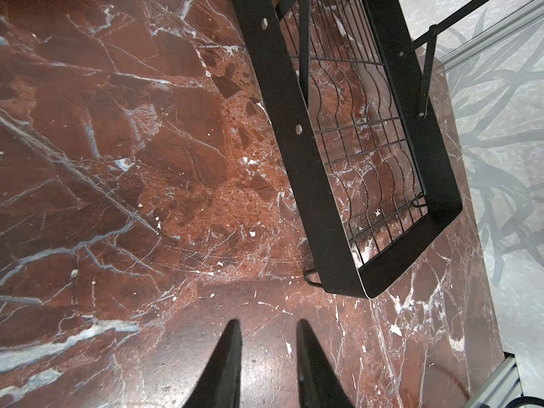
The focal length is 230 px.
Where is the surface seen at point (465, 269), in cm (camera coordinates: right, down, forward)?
(41.6, 13.3, 49.0)

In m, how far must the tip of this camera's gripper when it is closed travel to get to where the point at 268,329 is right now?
0.143

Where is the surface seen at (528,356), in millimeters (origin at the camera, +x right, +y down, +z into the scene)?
(594, 331, 529)

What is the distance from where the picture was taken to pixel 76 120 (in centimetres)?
16.9

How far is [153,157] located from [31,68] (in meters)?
0.093

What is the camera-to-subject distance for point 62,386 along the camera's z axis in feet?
0.468

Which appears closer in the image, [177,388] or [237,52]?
[177,388]

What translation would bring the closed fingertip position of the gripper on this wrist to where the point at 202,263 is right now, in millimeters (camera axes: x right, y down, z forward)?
(-61, -1, 105)

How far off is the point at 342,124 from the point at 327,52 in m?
0.109

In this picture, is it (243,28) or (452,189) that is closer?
(243,28)

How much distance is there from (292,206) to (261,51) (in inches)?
5.95

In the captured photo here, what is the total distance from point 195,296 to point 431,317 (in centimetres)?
39.9

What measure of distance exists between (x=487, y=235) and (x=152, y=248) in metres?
0.774

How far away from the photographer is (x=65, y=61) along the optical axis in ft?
0.561

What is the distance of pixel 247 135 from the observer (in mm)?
247

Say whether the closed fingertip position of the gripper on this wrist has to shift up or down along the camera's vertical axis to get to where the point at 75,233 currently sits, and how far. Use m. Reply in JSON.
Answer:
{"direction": "up", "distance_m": 0.031}

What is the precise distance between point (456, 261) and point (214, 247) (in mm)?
516

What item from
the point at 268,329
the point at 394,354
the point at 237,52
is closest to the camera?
the point at 268,329

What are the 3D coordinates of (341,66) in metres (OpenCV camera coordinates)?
(0.110, -0.205, 0.364)

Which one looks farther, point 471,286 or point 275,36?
point 471,286

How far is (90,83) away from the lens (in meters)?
0.177

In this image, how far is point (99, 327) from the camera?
6.17 inches

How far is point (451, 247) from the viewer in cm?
46.9

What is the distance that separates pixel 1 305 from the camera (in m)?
0.135

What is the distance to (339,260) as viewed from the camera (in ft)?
0.674

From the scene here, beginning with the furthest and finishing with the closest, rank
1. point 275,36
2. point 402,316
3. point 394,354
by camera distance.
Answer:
1. point 402,316
2. point 394,354
3. point 275,36

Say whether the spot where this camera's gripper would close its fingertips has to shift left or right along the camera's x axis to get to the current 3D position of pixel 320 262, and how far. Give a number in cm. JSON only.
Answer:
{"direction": "right", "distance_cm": 4.8}
